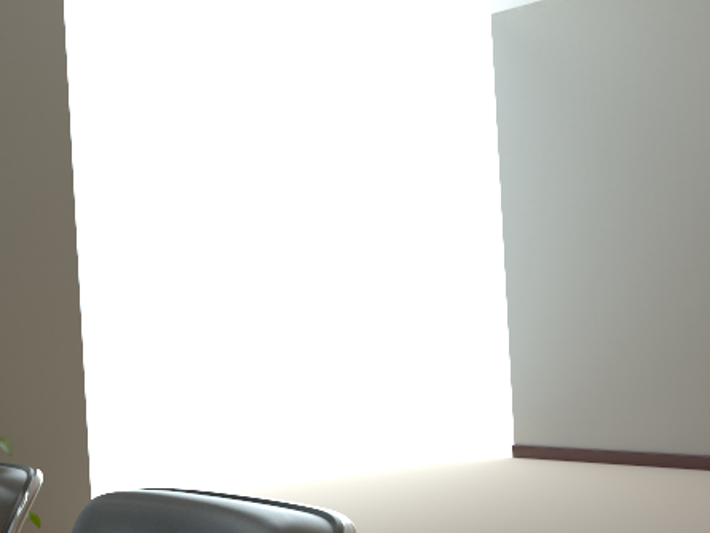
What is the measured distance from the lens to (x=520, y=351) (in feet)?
31.7

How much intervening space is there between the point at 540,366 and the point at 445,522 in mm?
2716

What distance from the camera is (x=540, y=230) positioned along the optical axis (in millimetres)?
9521

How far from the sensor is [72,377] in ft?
20.4

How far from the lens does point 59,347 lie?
620 centimetres

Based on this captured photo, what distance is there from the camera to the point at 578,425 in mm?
9314

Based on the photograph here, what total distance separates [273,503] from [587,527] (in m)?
5.03

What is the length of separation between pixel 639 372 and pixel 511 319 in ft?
3.58

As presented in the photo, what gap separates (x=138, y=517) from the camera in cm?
194

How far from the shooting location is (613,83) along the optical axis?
905cm

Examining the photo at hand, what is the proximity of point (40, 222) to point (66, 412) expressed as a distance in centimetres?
86

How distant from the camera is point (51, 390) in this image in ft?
20.2

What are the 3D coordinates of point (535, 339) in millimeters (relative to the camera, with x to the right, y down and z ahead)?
(1202, 492, 9568)

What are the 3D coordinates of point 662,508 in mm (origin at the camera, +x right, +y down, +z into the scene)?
(1540, 1218, 7181)

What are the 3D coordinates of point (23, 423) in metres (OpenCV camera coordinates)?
(-1.45, 0.69, 6.05)

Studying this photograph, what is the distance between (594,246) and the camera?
9.19 meters

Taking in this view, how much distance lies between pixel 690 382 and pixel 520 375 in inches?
52.8
